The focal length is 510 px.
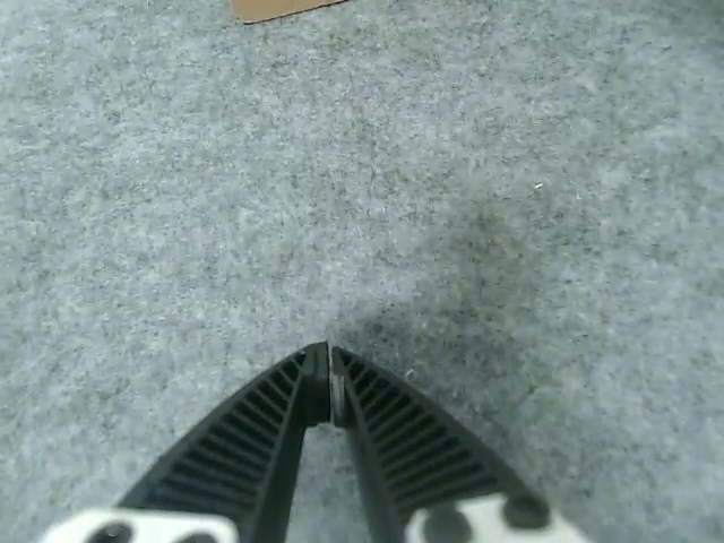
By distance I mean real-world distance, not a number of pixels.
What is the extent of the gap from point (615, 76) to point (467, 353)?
0.135m

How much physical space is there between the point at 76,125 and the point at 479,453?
20.8 centimetres

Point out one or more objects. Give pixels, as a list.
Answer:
- box [277,10]

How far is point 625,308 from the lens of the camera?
0.561ft

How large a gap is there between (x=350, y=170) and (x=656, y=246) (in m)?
0.114

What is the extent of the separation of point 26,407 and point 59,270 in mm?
49

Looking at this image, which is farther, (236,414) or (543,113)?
(543,113)

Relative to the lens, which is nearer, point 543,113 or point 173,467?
point 173,467

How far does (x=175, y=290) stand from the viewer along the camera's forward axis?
0.595ft

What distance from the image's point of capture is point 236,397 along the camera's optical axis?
108 mm

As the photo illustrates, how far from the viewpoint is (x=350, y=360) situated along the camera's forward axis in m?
0.127

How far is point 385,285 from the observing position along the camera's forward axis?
17.8cm

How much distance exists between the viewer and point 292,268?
0.182 metres

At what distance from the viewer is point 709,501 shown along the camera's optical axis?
14.7 centimetres

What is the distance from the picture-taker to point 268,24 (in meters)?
0.233

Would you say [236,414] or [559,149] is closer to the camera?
[236,414]

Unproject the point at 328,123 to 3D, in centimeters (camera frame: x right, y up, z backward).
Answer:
(-1.3, 6.0, -20.8)

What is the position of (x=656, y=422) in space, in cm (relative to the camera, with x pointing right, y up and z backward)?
(9.0, -4.6, -15.6)
